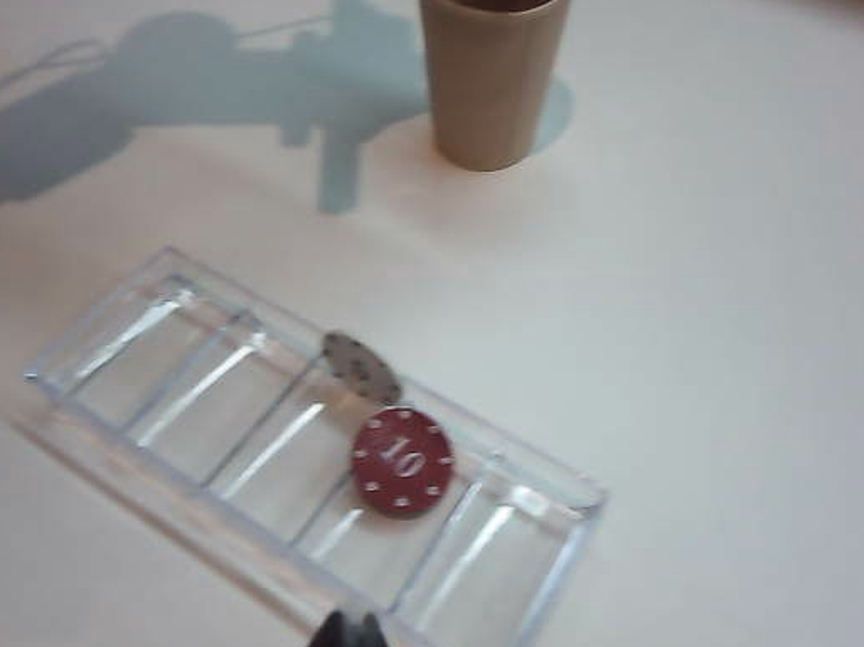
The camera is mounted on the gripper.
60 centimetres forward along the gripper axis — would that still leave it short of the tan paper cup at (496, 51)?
No.

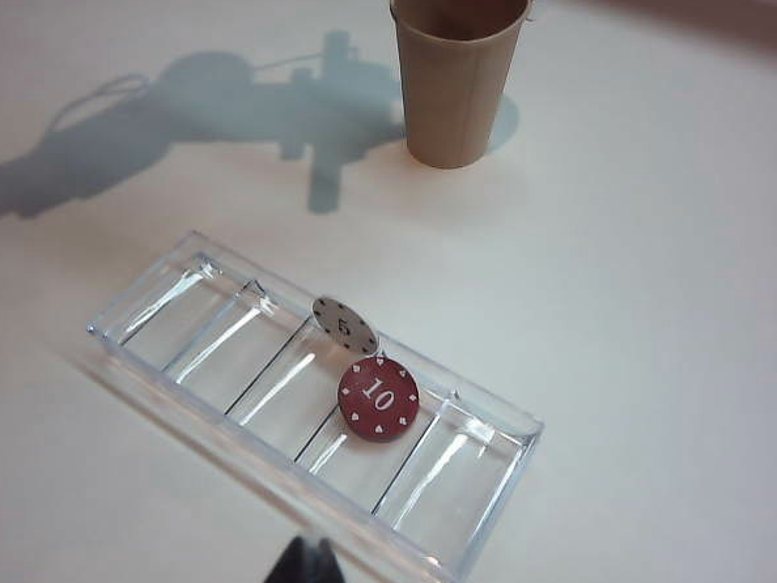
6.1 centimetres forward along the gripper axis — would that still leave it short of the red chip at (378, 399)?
Yes.

